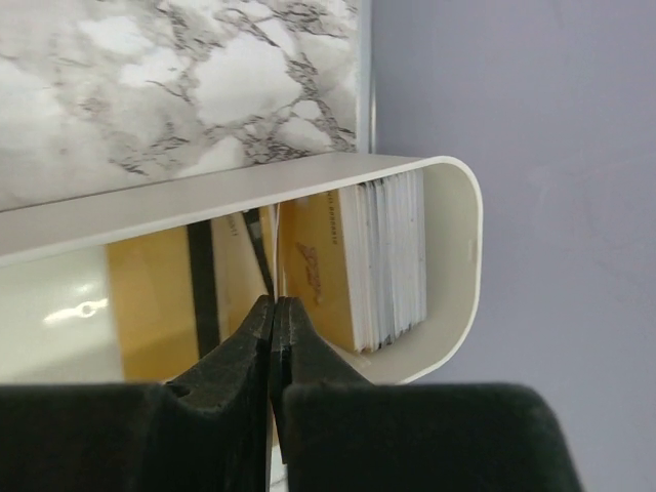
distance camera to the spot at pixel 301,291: 0.23 metres.
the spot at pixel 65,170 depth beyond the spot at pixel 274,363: 0.09 metres.
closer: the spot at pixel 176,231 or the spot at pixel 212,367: The spot at pixel 212,367.
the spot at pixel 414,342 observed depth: 0.22 metres.
